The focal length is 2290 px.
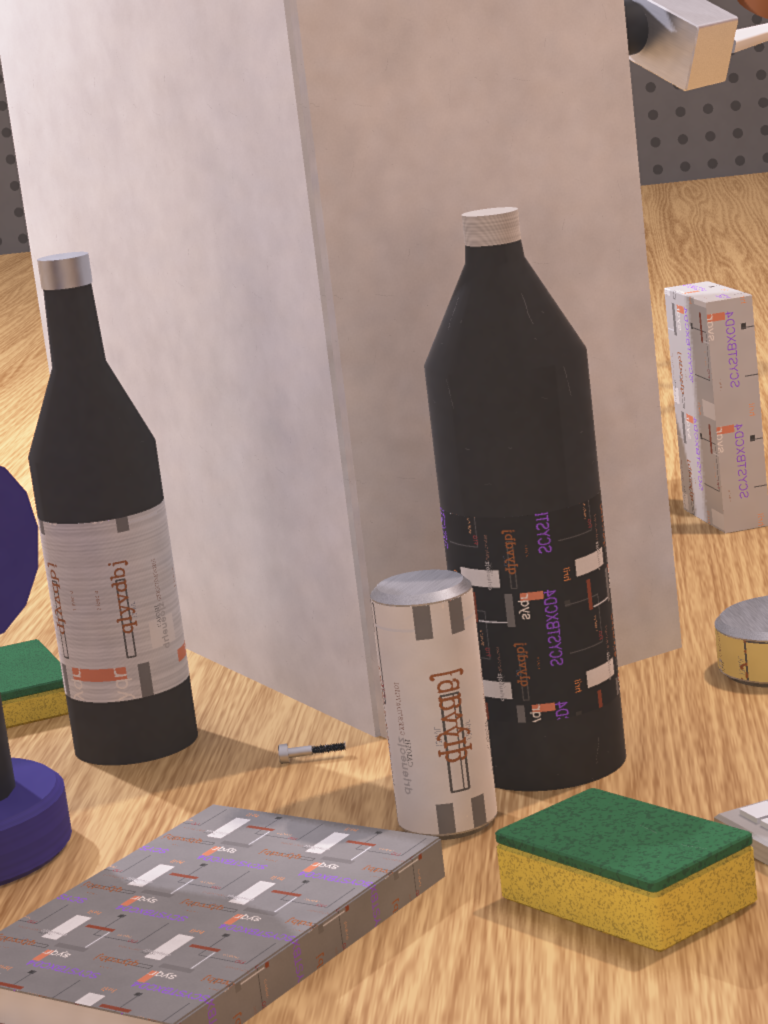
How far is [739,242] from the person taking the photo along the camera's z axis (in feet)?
10.323

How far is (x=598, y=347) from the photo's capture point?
54.86 inches

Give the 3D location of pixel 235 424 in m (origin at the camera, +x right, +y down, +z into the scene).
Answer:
(-0.093, -0.055, 1.437)

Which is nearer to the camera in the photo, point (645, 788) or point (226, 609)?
point (645, 788)

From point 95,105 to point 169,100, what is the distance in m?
0.116

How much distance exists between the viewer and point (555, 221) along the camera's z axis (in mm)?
1364

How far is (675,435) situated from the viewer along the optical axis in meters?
2.048

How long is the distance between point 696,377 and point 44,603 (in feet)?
1.710

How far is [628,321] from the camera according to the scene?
1402 millimetres

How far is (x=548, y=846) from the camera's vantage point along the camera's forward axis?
3.549ft

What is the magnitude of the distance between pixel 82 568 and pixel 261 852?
0.259 meters

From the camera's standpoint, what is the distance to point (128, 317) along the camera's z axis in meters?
1.546

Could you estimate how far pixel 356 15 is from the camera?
4.186 feet

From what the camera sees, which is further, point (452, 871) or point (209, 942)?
point (452, 871)

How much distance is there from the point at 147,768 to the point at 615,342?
38.2cm

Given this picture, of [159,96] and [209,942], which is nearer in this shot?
[209,942]

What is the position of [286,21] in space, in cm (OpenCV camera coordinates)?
(-5.4, -27.0, 126.4)

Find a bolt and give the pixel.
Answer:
[306,750]

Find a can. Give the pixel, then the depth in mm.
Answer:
(434,703), 1175 mm
